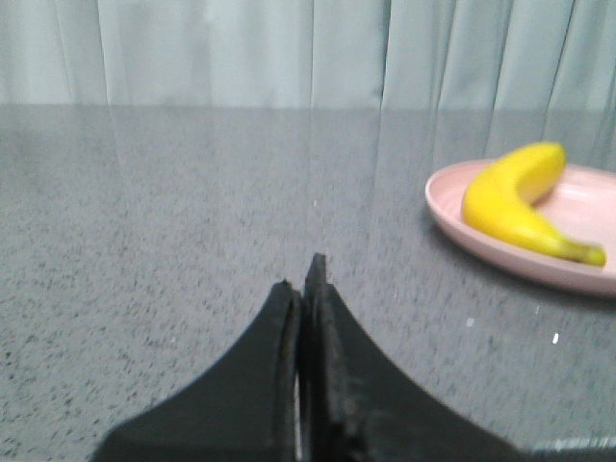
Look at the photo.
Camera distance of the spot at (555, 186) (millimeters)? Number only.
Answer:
421
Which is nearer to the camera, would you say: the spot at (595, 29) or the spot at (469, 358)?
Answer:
spot at (469, 358)
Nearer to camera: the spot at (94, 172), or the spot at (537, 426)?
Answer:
spot at (537, 426)
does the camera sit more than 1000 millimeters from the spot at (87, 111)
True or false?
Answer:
False.
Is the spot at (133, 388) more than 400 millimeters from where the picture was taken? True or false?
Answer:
False.
